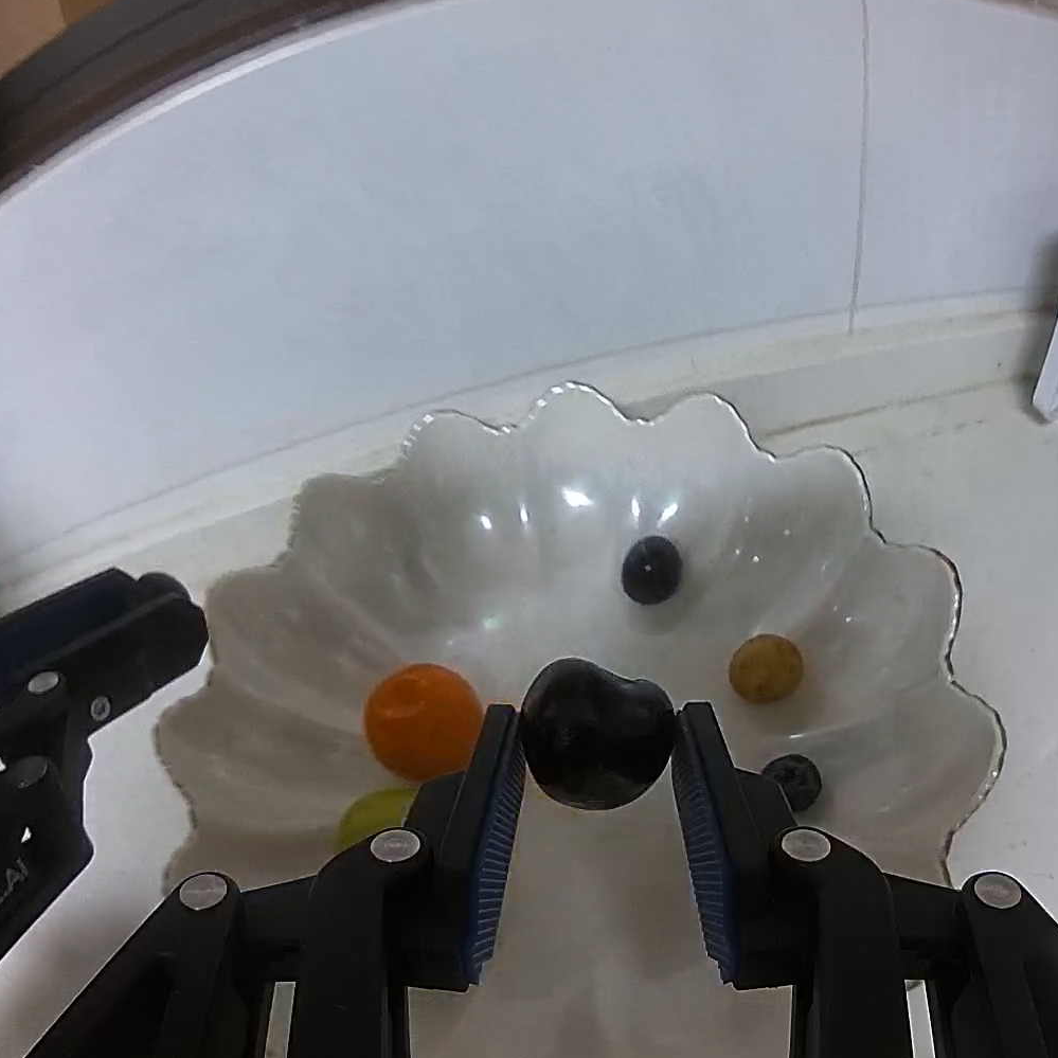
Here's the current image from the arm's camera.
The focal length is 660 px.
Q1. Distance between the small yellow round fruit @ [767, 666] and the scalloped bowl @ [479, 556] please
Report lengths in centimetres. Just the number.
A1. 13.7

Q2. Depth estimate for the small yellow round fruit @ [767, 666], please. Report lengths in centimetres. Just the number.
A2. 23.3

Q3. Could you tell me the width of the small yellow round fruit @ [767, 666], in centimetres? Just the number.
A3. 2.8

